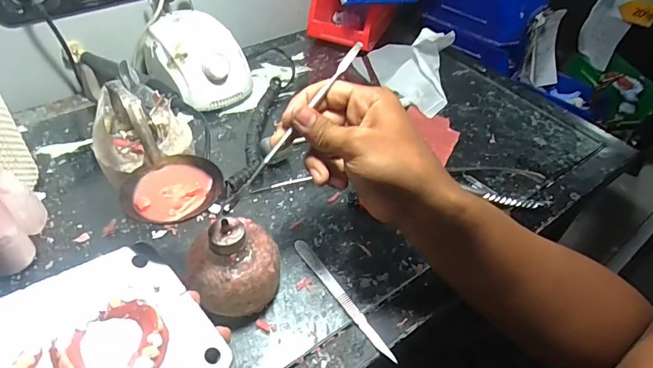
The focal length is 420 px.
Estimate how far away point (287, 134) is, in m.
0.320
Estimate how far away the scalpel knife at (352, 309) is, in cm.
36.9
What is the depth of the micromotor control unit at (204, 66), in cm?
55.2
